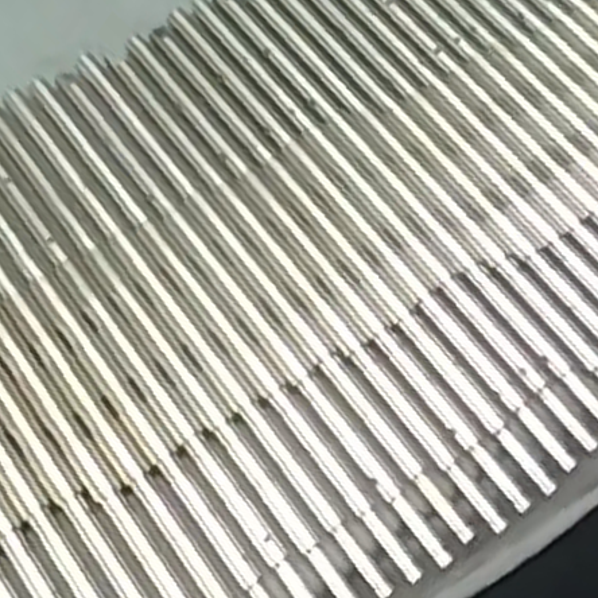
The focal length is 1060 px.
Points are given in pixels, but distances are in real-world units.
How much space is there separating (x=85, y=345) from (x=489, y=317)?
13.0 cm

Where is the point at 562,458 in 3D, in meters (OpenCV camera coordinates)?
(0.080, 0.048, 0.332)

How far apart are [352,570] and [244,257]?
0.10 meters

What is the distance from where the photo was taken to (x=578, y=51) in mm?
398

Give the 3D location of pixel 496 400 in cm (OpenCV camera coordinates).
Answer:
(6.1, 3.1, 33.6)

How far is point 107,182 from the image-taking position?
36.2 cm

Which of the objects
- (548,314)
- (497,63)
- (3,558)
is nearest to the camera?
(3,558)

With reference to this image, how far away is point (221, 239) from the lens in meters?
0.35

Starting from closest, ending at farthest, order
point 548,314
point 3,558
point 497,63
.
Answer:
point 3,558 → point 548,314 → point 497,63

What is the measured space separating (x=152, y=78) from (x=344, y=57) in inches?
2.80

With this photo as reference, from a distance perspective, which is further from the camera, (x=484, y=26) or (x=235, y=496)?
(x=484, y=26)

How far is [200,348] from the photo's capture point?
0.34m

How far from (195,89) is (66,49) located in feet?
0.17

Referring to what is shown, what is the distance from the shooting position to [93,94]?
1.235ft

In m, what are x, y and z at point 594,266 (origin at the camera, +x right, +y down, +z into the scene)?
(0.098, -0.011, 0.361)

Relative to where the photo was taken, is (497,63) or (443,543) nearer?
(443,543)

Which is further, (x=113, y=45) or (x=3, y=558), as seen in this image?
(x=113, y=45)

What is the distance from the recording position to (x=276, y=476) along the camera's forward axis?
0.32 metres

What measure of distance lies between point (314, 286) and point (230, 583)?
0.10m

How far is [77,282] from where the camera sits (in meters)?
0.34

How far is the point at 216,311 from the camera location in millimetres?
342

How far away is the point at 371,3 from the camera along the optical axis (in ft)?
1.32

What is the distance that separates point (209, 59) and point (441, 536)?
7.38 inches
